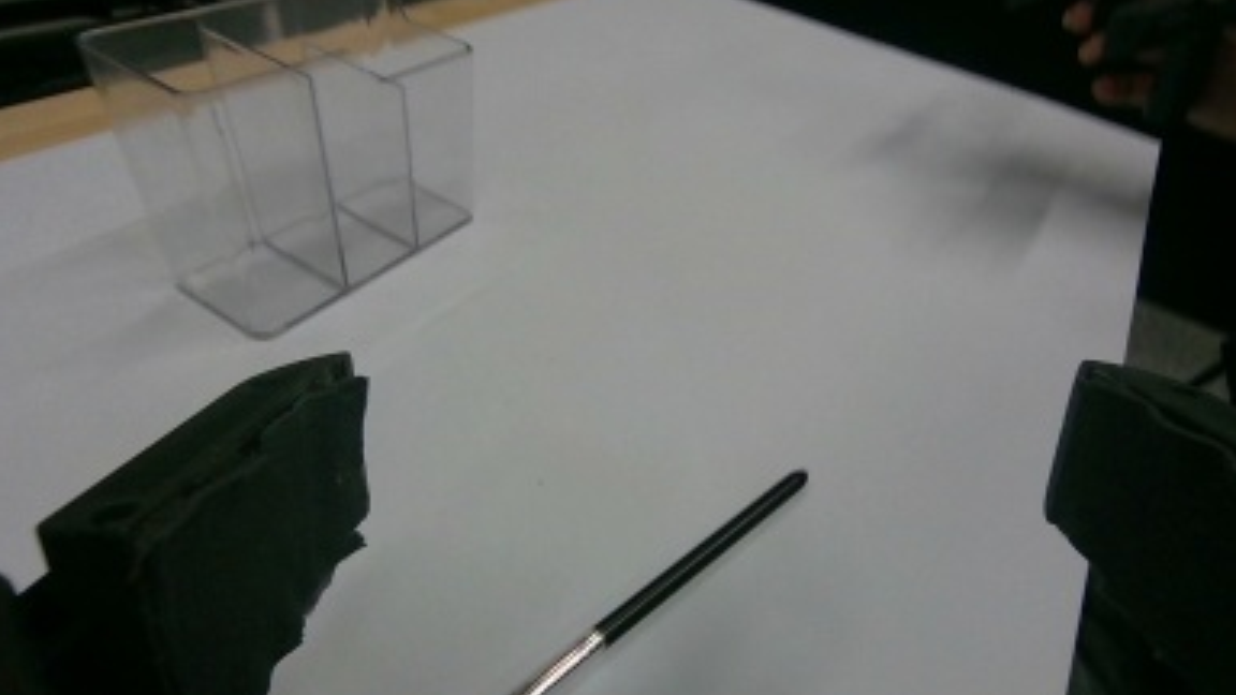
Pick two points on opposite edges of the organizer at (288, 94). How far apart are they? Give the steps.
Physical span ~ 13.9 cm
Edges: (143, 198), (471, 67)
Apparent span = sqrt((471 - 143)**2 + (198 - 67)**2) = 353 px
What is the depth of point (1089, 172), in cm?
52.2
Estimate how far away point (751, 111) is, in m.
0.506
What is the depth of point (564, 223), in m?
0.366
